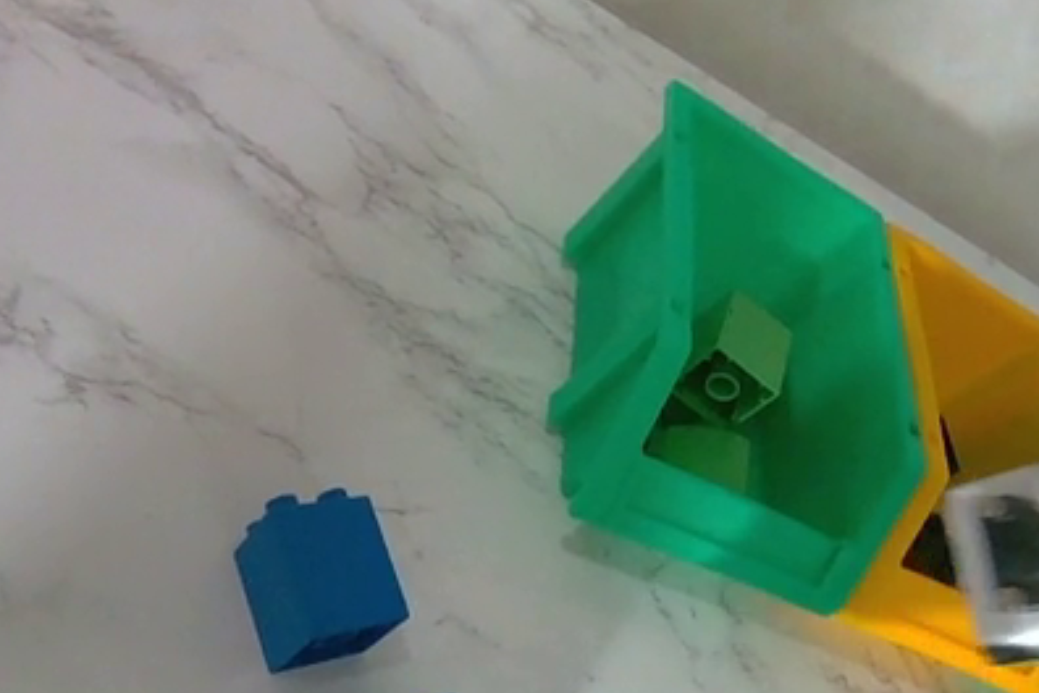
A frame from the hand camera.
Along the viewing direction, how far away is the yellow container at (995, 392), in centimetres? 50.8 cm
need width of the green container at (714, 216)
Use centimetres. 17.1 cm
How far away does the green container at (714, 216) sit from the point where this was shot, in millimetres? 445 mm
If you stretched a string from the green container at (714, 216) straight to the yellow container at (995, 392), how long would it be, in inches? 7.1 in
